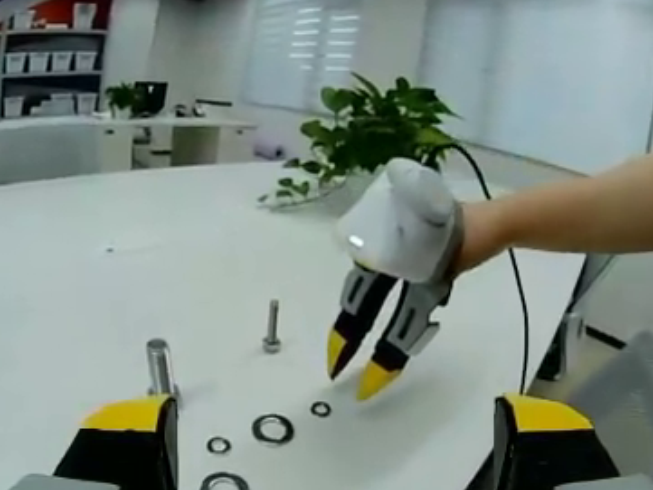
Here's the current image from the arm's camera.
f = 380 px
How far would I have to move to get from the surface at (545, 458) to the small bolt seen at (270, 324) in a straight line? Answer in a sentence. distance from the surface at (545, 458) to the small bolt seen at (270, 324) is roughly 0.342 metres
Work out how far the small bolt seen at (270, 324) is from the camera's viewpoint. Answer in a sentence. The estimated depth of the small bolt seen at (270, 324) from the camera is 0.393 metres.
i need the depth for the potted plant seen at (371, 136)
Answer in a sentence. The potted plant seen at (371, 136) lies at roughly 0.907 metres from the camera.
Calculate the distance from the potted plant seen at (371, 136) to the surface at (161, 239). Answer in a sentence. The segment joining the potted plant seen at (371, 136) and the surface at (161, 239) has a length of 0.549 metres.
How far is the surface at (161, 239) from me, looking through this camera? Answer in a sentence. Judging by eye, the surface at (161, 239) is 0.639 metres from the camera.
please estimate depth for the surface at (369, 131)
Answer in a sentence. Along the camera's viewing axis, the surface at (369, 131) is 0.913 metres out.
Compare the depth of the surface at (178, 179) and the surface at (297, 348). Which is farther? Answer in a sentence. In this photo, of the surface at (178, 179) and the surface at (297, 348), the more distant one is the surface at (178, 179).
